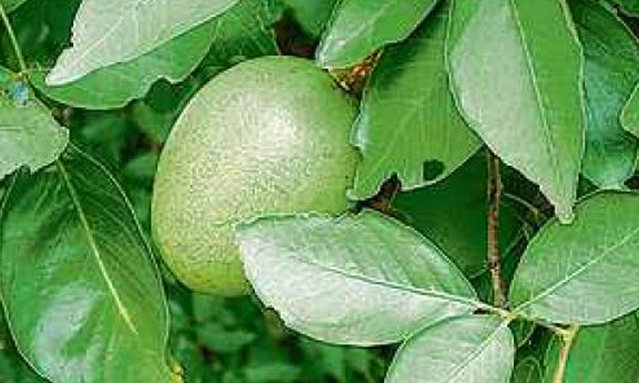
Input: Give the depth of the green fruit at (248, 164) relative to the camera.
A: 9 inches
B: 32 inches
C: 14 inches
D: 21 inches
Output: B: 32 inches
Input: The brown twig at (494, 229) is how far from the camera?
A: 59 inches
B: 33 inches
C: 105 inches
D: 188 inches
Output: B: 33 inches
Input: Measure how far the green fruit at (248, 164) and the green leaf at (351, 276) are from each other.
A: 2 inches
B: 3 inches
Output: B: 3 inches
Input: Depth estimate for the green leaf at (351, 276), please.
A: 48 inches
B: 30 inches
Output: B: 30 inches
Input: What's the distance from my viewpoint to the spot at (598, 132)?
A: 18 inches
B: 32 inches
C: 10 inches
D: 58 inches
Output: B: 32 inches
Input: what is distance of the spot at (620, 140) to the camera
A: 21 inches
B: 49 inches
C: 32 inches
Output: C: 32 inches
Input: Estimate depth: the spot at (555, 135).
A: 60 inches
B: 14 inches
C: 29 inches
Output: C: 29 inches
